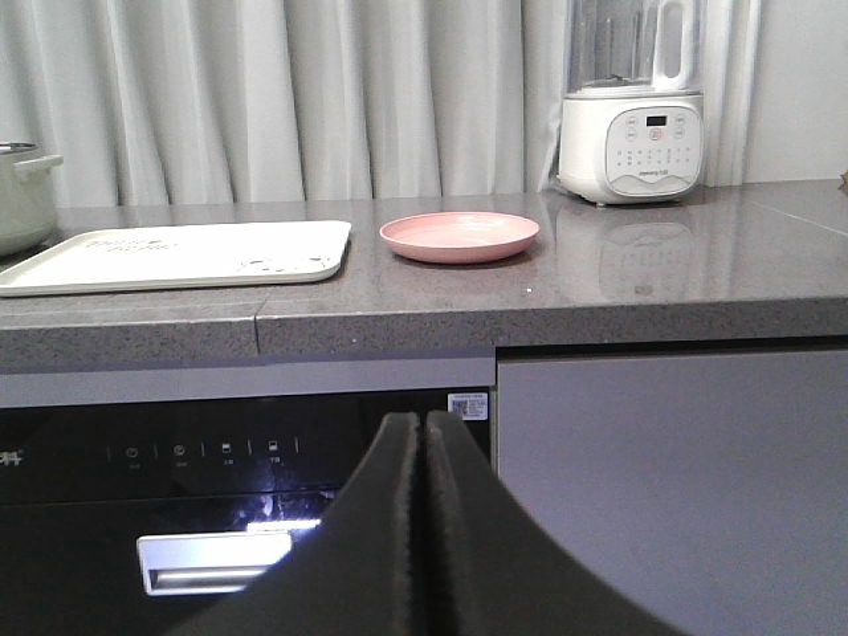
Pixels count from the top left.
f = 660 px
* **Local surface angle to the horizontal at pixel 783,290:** 0 deg
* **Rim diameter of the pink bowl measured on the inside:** 182 mm
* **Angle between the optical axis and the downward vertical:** 69 deg
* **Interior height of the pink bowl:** 23 mm
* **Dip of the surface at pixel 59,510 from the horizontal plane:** 86 deg
